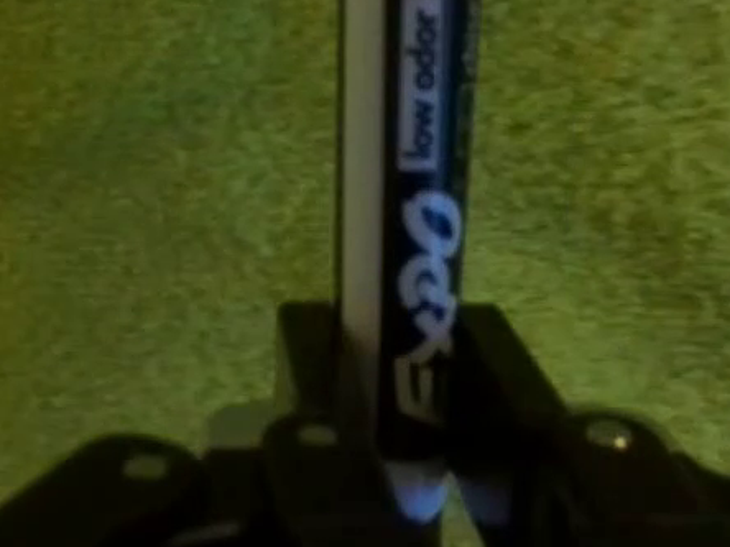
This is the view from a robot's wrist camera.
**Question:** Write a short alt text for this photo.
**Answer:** A robot gripper holds a low odor Expo marker above a green surface.

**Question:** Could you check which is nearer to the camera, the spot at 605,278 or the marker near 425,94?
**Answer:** The marker near 425,94

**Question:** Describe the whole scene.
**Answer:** A dark gripper at the bottom of the view is holding an Expo marker that has white and dark areas along its side. Behind it is a mottled green surface that fills the rest of the frame. The picture is dim and a little blurry.

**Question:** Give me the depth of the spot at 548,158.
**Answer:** 7.9 inches

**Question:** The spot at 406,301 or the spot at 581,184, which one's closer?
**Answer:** The spot at 406,301

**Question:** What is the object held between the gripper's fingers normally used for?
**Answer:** Writing on whiteboards

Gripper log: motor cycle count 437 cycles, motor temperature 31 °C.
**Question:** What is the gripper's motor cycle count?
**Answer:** 437 cycles

